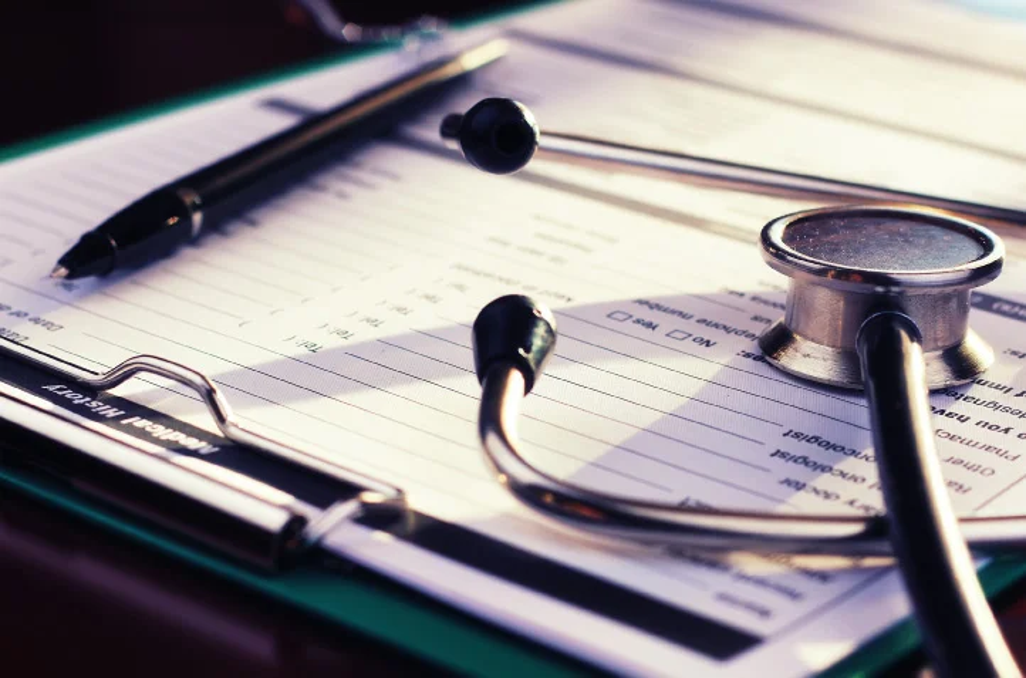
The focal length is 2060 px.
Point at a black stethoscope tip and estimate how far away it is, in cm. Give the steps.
Position in the image: (495, 135)
Opposite edges: (442, 125), (537, 142)
Size in pixels = √((537 - 442)² + (142 - 125)²) = 97 px
Real size ≈ 1.8 cm
Distance = focal length × real size / size in pixels = 2060 × 1.8 / 97 = 38.2 cm
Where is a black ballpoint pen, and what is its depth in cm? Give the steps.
Position in the image: (255, 172)
Opposite edges: (50, 275), (502, 40)
Size in pixels = √((502 - 50)² + (275 - 40)²) = 509 px
Real size ≈ 11.0 cm
Distance = focal length × real size / size in pixels = 2060 × 11.0 / 509 = 44.5 cm
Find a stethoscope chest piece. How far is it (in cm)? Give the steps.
Position in the image: (876, 283)
Opposite edges: (787, 292), (998, 272)
Size in pixels = √((998 - 787)² + (292 - 272)²) = 212 px
Real size ≈ 3.7 cm
Distance = focal length × real size / size in pixels = 2060 × 3.7 / 212 = 36.0 cm
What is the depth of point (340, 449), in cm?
34.6
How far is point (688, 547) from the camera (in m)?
0.317
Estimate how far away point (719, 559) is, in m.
0.318
